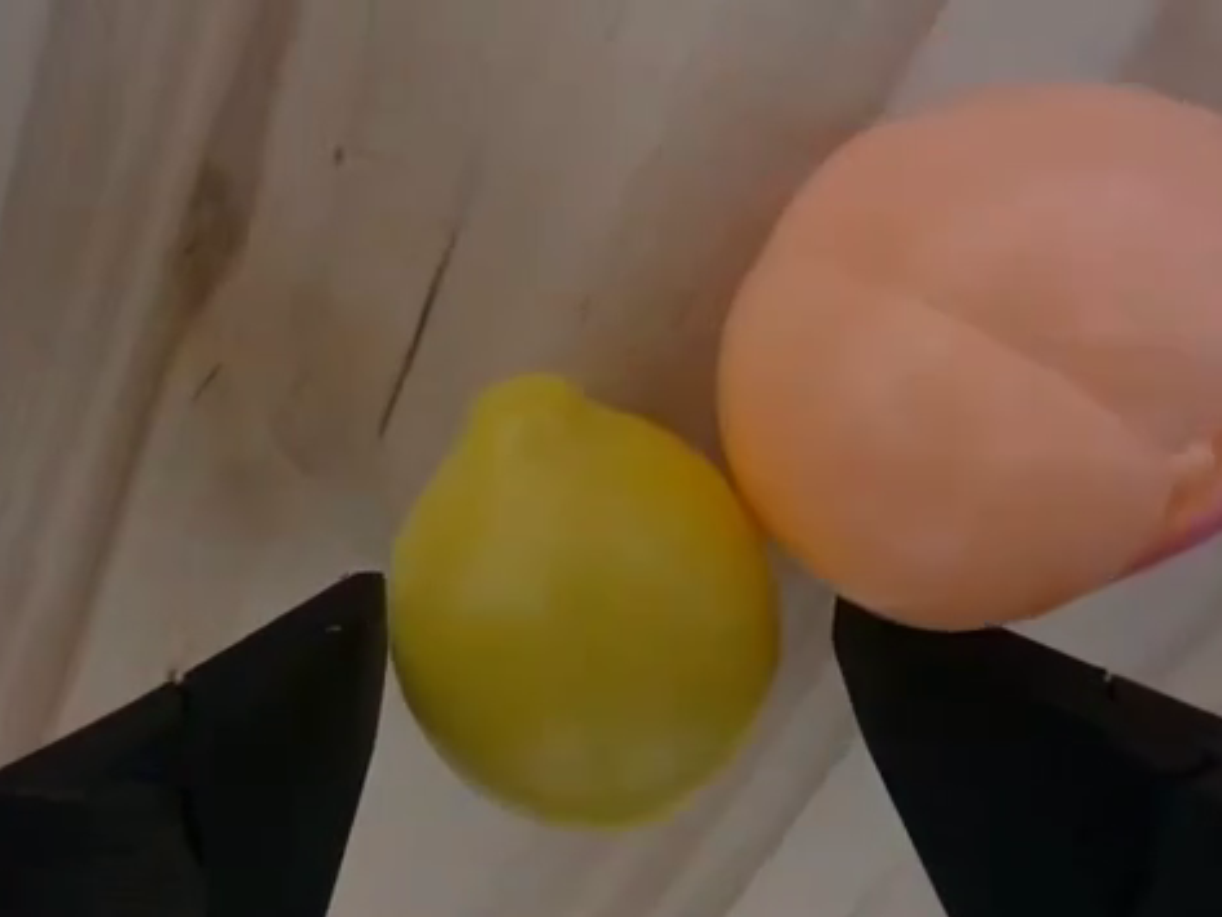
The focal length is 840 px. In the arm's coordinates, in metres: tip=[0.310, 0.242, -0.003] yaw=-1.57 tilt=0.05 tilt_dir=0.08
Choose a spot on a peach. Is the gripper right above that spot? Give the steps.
Peach: at (1014, 350)
Spot straight below the gripper: (618, 618)
Gap right in the image ≈ 0.028 m
Gap up in the image ≈ 0.040 m
Image right, in the arm's axes = (cos(yaw), sin(yaw)) = (cos(-1.57), sin(-1.57)) = (0.001, -1.000)
Image up, in the arm's axes = (-sin(yaw), cos(yaw)) = (1.000, 0.001)
Move = gap right * image right + gap up * image up = 0.028 * (0.001, -1.000) + 0.040 * (1.000, 0.001) = (0.040, -0.028) m
Goal = tip + move = (0.310, 0.242) + (0.040, -0.028) = (0.350, 0.214) m
Length of the move = sqrt(0.040^2 + (-0.028)^2) = 0.049 m
Lined up (within 0.02 m)? 0.049 >= 0.02, so no
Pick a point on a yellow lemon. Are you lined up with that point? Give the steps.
Yellow lemon: at (579, 597)
Spot straight below the gripper: (618, 618)
Gap right in the image ≈ -0.006 m
Gap up in the image ≈ 0.012 m
Image right, in the arm's axes = (cos(yaw), sin(yaw)) = (cos(-1.57), sin(-1.57)) = (0.001, -1.000)
Image up, in the arm's axes = (-sin(yaw), cos(yaw)) = (1.000, 0.001)
Move = gap right * image right + gap up * image up = -0.006 * (0.001, -1.000) + 0.012 * (1.000, 0.001) = (0.012, 0.006) m
Goal = tip + move = (0.310, 0.242) + (0.012, 0.006) = (0.322, 0.248) m
Length of the move = sqrt(0.012^2 + 0.006^2) = 0.013 m
Lined up (within 0.02 m)? 0.013 < 0.02, so yes
